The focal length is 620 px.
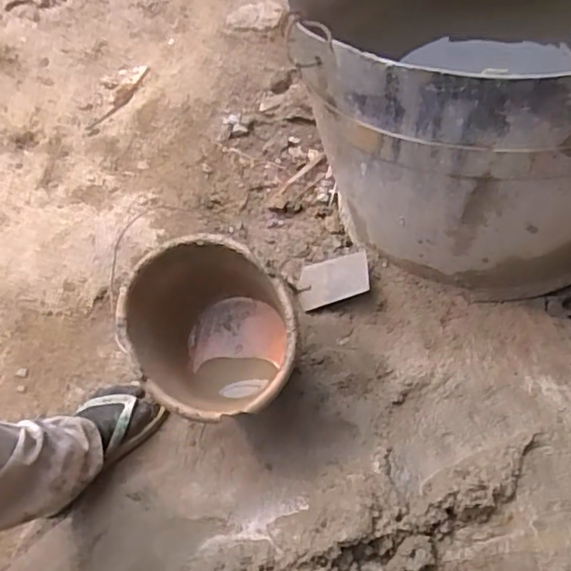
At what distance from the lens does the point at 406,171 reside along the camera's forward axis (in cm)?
90.9

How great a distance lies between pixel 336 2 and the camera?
112.5cm

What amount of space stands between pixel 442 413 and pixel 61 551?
2.075 ft

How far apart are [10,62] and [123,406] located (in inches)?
36.74

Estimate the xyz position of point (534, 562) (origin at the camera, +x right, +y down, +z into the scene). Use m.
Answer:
(0.350, 0.391, 0.822)

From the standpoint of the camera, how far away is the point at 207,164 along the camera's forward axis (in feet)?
4.296

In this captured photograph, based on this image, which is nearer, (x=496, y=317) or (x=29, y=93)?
(x=496, y=317)

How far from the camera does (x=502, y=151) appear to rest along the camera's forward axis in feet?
2.737

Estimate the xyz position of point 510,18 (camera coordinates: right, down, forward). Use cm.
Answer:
(39.9, -47.0, 108.8)

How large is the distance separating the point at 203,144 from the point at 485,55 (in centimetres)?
59.1

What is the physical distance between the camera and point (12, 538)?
97.3 centimetres

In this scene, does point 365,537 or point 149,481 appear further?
point 149,481

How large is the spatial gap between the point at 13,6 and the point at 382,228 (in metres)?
1.153

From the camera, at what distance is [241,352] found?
1.078 m

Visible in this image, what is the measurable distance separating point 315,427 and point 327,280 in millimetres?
255

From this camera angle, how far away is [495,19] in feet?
3.578

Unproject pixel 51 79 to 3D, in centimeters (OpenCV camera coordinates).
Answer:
(-53.1, -46.9, 150.9)

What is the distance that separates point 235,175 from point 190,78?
292 millimetres

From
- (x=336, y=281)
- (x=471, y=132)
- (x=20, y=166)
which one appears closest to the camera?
(x=471, y=132)

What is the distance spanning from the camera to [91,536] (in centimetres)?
98.1

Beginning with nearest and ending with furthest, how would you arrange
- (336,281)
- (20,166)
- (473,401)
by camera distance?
1. (473,401)
2. (336,281)
3. (20,166)

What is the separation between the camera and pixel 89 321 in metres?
1.169
